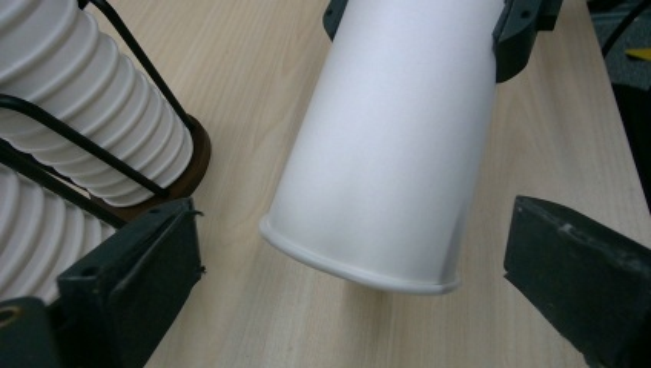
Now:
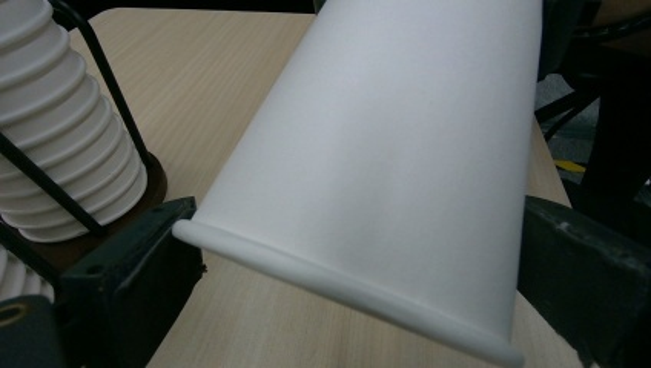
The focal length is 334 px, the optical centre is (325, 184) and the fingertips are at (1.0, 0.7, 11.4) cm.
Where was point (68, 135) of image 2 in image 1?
[118, 117]
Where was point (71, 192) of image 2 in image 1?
[133, 164]
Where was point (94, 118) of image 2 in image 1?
[136, 96]
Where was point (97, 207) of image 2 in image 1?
[157, 173]
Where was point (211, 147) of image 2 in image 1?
[243, 102]
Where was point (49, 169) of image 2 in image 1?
[111, 148]
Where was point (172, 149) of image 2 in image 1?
[209, 107]
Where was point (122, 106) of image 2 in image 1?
[156, 78]
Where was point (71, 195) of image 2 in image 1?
[134, 167]
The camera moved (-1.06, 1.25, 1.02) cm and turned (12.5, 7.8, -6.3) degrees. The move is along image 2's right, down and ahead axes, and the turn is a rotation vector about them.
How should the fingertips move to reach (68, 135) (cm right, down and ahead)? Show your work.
Same point in image 1: (118, 117)
Lens distortion: small
Without the rotation = (118, 117) rotated by (-12.5, -7.8, 6.3) degrees = (62, 161)
Disparity in y = 161 - 135 = 26 px
Pixels from centre = 161 - 184 = -23 px
Depth = (focal length × move down - pixels from centre × move ahead) / disparity = (334 × 1.25 - (-23) × 1.02) / 26 = (417.5 - (-23.46)) / 26 = 440.96 / 26 = 17.0 cm
Right of the camera = (x - centre x) × depth / focal length = (68 - 325) × 17.0 / 334 = -13.1 cm
Down from the camera = (y - centre y) × depth / focal length = (135 - 184) × 17.0 / 334 = -2.5 cm
Offset = (right, down, depth) - fingertips = (-13.1, -2.5, 17.0) - (1.0, 0.7, 11.4) = (-14.1, -3.2, 5.6) cm
Between the fingers? no
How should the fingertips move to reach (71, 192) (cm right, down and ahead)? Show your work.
Same point in image 1: (133, 164)
Lens distortion: small
Without the rotation = (133, 164) rotated by (-12.5, -7.8, 6.3) degrees = (66, 213)
Disparity in y = 213 - 192 = 21 px
Pixels from centre = 213 - 184 = 29 px
Depth = (focal length × move down - pixels from centre × move ahead) / disparity = (334 × 1.25 - 29 × 1.02) / 21 = (417.5 - 29.58) / 21 = 387.92 / 21 = 18.5 cm
Right of the camera = (x - centre x) × depth / focal length = (71 - 325) × 18.5 / 334 = -14.1 cm
Down from the camera = (y - centre y) × depth / focal length = (192 - 184) × 18.5 / 334 = 0.4 cm
Offset = (right, down, depth) - fingertips = (-14.1, 0.4, 18.5) - (1.0, 0.7, 11.4) = (-15.1, -0.3, 7.1) cm
Between the fingers? no
